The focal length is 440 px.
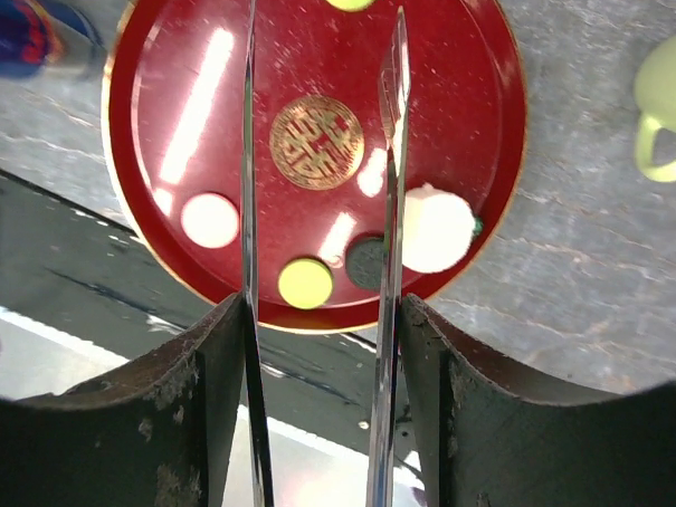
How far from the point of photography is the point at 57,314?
0.377 meters

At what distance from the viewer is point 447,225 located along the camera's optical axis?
318mm

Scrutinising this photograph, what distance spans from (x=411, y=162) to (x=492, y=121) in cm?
6.7

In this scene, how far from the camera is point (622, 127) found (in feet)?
1.117

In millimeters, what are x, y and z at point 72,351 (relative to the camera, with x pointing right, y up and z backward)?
(-242, -89, -391)

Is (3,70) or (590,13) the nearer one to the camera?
(3,70)

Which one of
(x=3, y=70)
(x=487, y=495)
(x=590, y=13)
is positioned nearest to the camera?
(x=487, y=495)

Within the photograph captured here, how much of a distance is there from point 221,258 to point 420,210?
167 mm

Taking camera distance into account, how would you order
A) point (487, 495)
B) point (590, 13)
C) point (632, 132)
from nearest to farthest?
1. point (487, 495)
2. point (590, 13)
3. point (632, 132)

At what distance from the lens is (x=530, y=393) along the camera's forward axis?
0.224 feet

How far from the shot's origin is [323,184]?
0.344m

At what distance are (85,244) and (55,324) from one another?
85mm

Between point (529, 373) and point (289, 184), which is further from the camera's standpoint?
point (289, 184)

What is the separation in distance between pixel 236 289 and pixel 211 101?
6.06 inches

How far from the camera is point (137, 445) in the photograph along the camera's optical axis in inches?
2.43

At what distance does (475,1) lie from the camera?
29.4 cm

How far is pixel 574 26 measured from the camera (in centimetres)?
31.5

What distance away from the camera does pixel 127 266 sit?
366mm

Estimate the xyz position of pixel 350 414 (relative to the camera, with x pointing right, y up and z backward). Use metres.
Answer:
(0.012, -0.156, -0.423)

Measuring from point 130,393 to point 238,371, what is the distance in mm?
64

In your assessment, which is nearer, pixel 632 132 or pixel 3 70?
pixel 3 70

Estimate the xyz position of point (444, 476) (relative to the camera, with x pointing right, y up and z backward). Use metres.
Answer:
(0.023, -0.049, -0.096)

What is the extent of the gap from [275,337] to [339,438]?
12.7 centimetres
